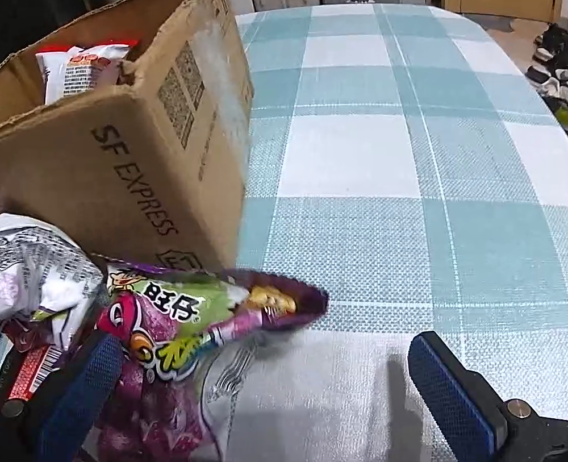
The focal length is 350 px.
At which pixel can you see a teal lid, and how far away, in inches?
Teal lid not found
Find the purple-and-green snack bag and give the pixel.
[180, 328]
